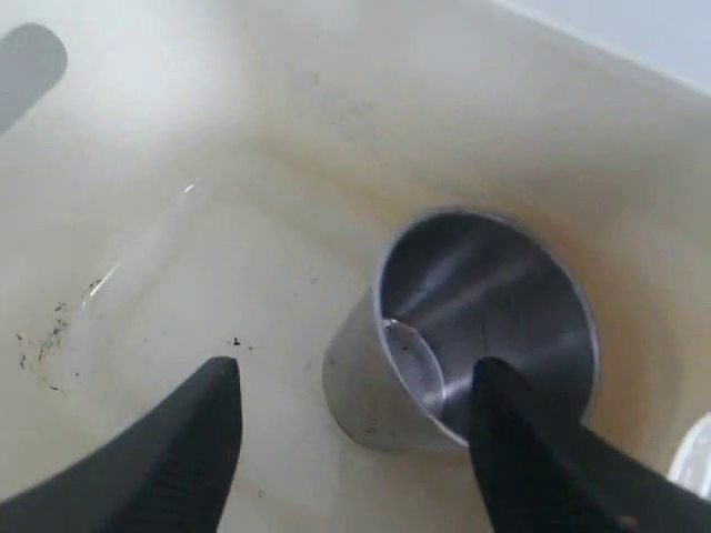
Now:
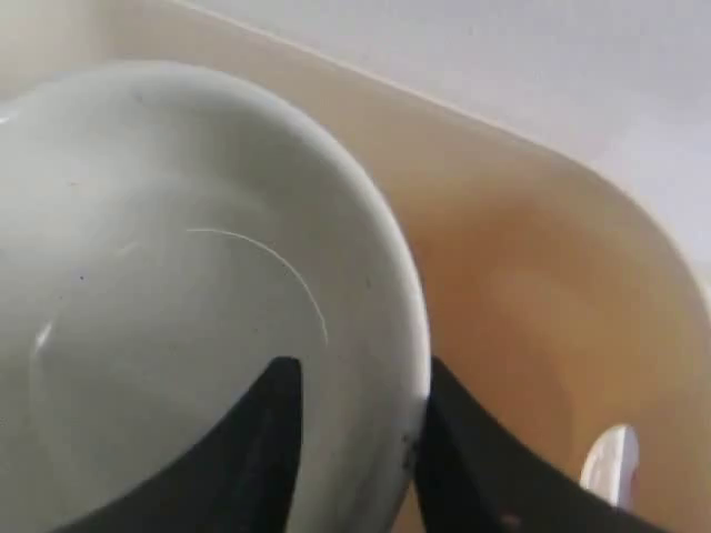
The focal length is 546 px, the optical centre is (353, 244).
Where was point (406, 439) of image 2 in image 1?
moved
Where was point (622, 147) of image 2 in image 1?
out of view
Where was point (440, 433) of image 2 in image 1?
on the gripper
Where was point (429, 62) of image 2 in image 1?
out of view
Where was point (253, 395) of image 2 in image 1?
on the gripper
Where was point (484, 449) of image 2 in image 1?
on the gripper
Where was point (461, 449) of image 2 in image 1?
on the gripper
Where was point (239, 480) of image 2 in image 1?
on the gripper
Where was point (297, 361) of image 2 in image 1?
on the gripper
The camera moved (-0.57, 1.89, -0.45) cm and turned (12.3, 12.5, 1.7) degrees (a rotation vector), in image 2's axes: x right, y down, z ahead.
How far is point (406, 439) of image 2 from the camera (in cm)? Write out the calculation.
Same point in image 1: it moved, so can't triangulate
Depth by eye: about 9.7 cm
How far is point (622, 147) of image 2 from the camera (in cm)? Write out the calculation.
Same point in image 1: out of view, so can't triangulate
Depth by eye: about 18.0 cm
